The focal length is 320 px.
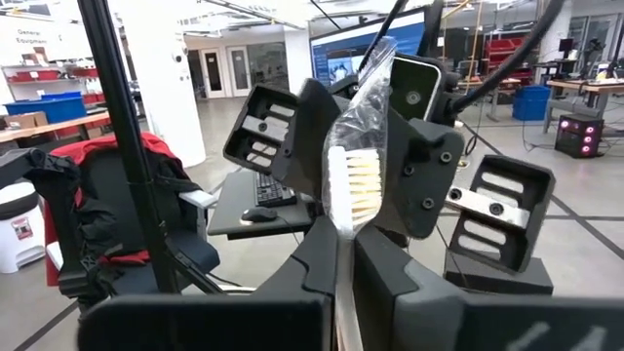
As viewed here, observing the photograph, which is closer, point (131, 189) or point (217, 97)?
point (131, 189)

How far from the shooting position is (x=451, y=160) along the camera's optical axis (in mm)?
159

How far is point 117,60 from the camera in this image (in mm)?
534

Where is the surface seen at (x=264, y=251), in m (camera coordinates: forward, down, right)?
(2.553, 0.602, -0.381)

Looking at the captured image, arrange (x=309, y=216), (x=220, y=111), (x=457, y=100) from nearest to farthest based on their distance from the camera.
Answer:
(x=457, y=100) < (x=309, y=216) < (x=220, y=111)

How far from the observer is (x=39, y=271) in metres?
2.462

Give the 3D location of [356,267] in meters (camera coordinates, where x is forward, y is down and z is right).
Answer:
(0.087, 0.025, 0.012)

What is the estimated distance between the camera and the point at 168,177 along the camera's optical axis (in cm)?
163.7

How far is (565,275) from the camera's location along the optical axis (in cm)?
208.5

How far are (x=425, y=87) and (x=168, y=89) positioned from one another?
14.799 ft

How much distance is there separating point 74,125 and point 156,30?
1.641 metres

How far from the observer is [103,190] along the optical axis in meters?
1.450

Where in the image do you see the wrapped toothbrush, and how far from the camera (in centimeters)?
[353,190], 10.1 centimeters

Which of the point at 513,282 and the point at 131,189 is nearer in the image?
the point at 131,189

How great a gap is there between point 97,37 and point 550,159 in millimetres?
4870

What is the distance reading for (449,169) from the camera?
15.9 centimetres

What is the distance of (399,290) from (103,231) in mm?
1630

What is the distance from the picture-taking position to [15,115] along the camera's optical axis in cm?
281.4
